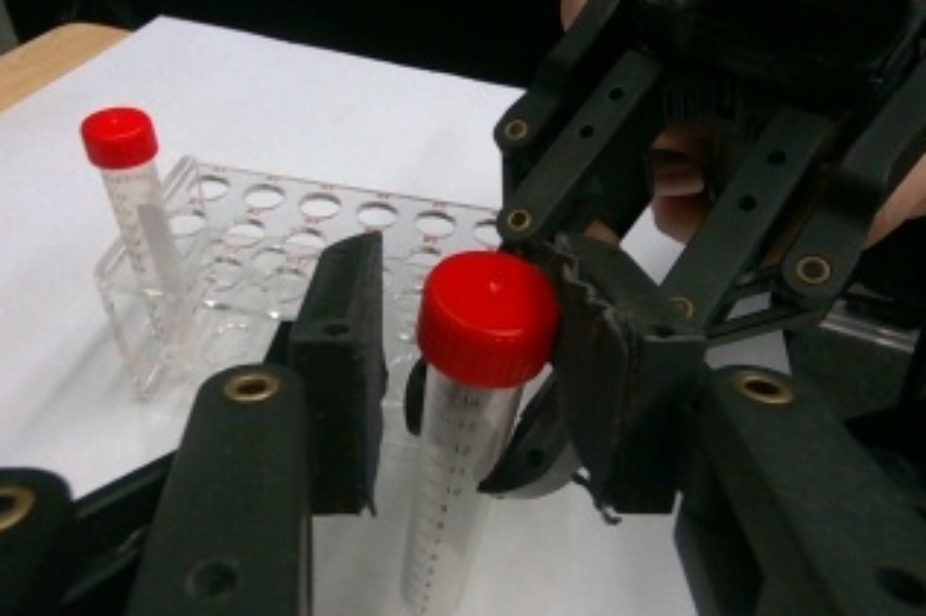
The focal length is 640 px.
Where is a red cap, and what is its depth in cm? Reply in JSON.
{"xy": [489, 319], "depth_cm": 9.3}
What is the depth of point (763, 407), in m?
0.07
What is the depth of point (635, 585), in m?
0.22
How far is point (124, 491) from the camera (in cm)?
6.3
